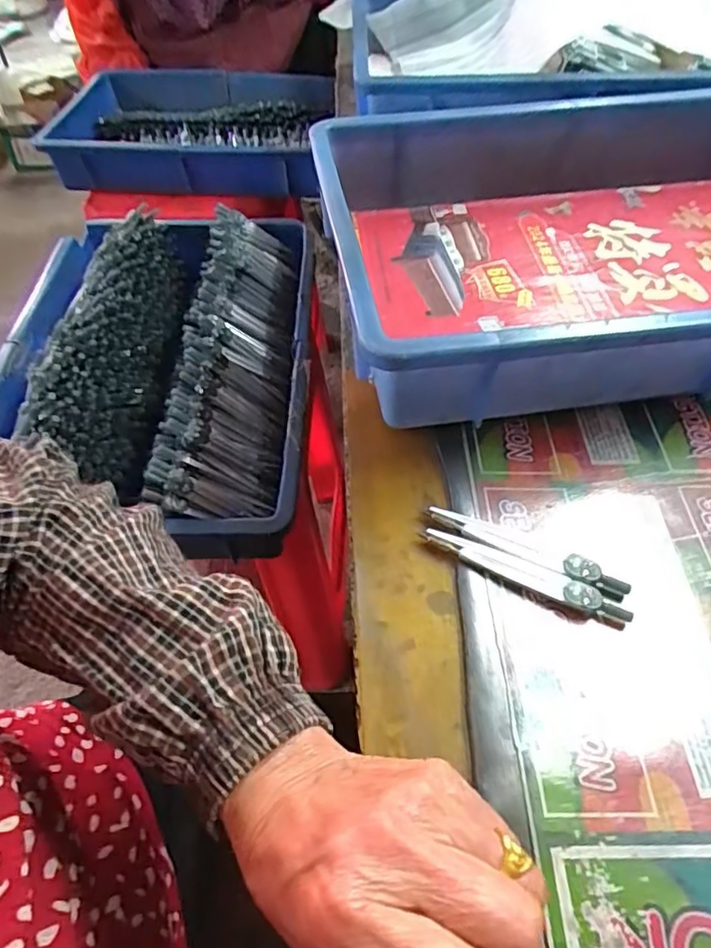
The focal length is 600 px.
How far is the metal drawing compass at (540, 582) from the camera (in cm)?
31.1
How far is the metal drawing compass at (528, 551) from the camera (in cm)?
31.8
